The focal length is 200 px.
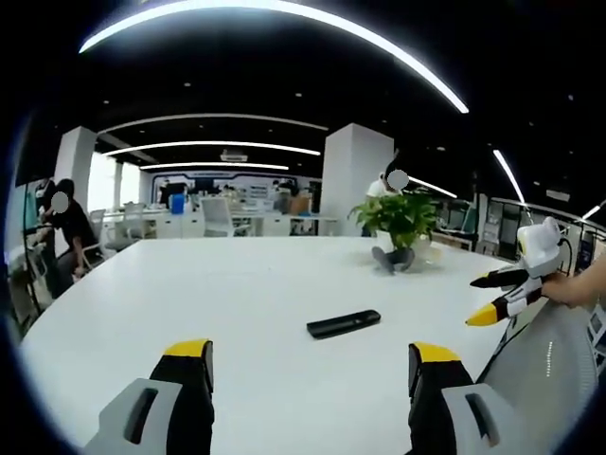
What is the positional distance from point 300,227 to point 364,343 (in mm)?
3286

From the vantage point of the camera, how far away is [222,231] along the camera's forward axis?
6.812ft

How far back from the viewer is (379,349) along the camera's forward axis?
0.284m

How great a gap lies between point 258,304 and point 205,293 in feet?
0.459

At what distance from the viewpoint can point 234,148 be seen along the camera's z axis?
451.5 cm

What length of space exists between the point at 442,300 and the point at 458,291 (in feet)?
0.404

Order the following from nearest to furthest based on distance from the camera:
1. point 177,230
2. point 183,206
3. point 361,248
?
point 361,248
point 177,230
point 183,206

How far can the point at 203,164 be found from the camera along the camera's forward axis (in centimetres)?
445.7

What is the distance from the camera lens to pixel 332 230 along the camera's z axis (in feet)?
11.265

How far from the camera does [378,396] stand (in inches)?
7.38

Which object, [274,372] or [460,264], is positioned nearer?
[274,372]

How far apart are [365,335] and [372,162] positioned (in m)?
3.354

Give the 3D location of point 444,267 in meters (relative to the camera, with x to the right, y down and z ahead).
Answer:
(0.590, 0.108, 0.759)

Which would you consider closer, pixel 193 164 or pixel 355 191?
pixel 355 191

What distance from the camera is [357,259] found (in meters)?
0.823

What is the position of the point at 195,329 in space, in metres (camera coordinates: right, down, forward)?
(-0.207, 0.150, 0.284)

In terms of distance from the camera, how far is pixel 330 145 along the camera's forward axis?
359.0 cm
